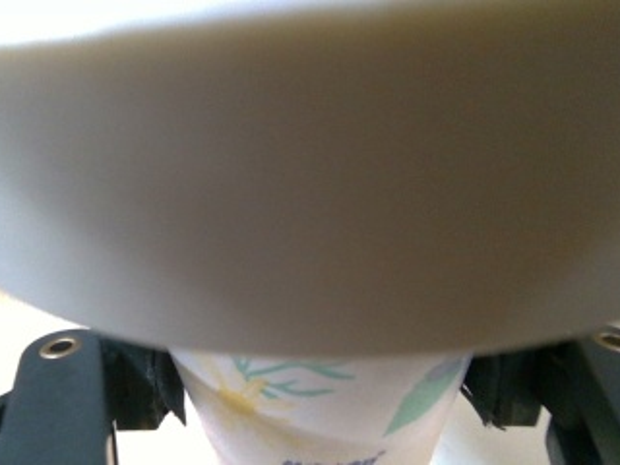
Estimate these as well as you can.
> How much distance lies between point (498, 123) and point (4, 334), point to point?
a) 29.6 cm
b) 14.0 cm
a)
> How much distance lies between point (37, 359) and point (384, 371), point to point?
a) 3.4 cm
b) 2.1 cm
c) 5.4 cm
c)
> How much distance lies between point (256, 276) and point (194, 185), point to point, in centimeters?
1.2 cm
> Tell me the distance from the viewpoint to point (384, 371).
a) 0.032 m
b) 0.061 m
b)
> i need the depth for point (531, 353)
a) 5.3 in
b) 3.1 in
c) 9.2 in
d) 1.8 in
b)
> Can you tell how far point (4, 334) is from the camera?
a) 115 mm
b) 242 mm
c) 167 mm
b)
